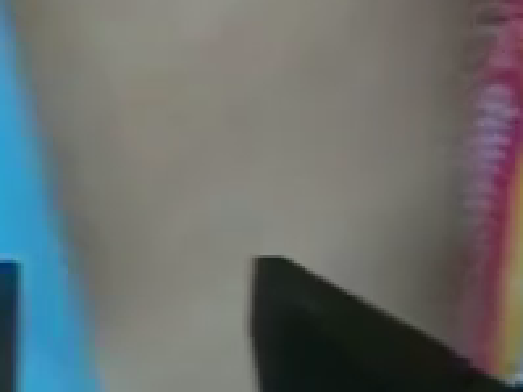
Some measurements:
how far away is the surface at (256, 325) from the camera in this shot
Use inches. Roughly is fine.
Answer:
4 in
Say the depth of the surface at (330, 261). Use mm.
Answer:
152 mm
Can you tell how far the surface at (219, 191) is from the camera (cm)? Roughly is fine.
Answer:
14 cm
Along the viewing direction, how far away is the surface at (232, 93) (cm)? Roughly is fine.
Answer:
13 cm
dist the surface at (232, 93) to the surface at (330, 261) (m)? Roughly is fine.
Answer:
0.04 m
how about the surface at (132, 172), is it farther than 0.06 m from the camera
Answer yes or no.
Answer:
yes
